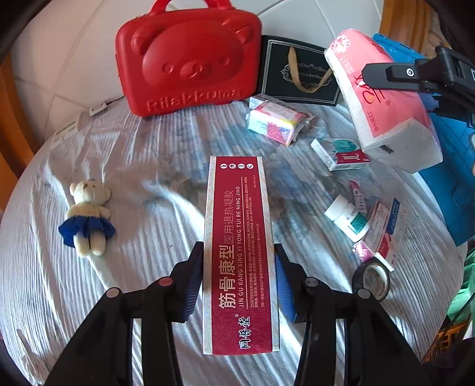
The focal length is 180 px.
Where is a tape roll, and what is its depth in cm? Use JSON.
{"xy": [373, 279], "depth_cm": 16.8}
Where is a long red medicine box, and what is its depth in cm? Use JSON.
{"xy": [239, 252], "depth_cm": 10.6}
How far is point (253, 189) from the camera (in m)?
0.13
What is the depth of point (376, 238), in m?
0.18
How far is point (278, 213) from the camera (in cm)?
22.0
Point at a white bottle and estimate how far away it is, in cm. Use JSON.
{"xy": [349, 218], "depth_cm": 18.8}
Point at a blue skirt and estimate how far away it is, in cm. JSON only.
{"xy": [88, 220], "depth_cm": 15.8}
